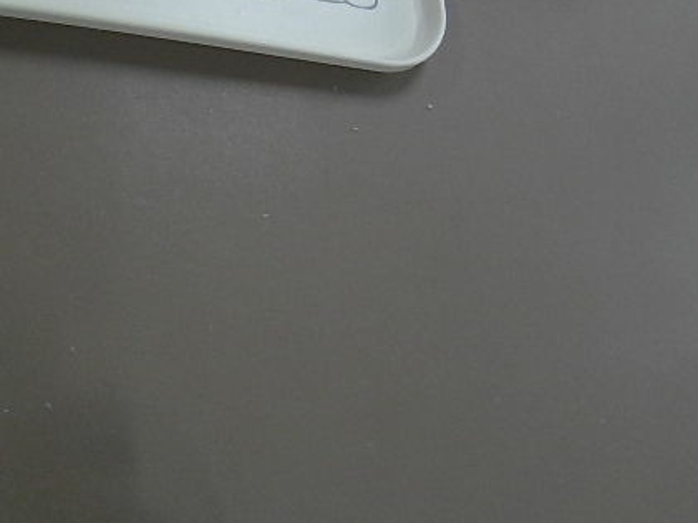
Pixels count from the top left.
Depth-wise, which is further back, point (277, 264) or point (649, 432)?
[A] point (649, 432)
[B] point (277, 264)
[A] point (649, 432)
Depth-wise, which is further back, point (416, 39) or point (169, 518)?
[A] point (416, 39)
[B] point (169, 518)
[A] point (416, 39)
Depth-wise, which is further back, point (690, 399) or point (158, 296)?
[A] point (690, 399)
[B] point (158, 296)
[A] point (690, 399)
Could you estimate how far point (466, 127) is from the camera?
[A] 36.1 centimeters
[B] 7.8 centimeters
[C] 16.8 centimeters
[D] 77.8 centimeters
[A] 36.1 centimeters
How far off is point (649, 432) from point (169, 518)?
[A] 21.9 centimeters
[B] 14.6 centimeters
[A] 21.9 centimeters
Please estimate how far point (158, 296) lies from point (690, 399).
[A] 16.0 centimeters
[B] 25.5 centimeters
[B] 25.5 centimeters
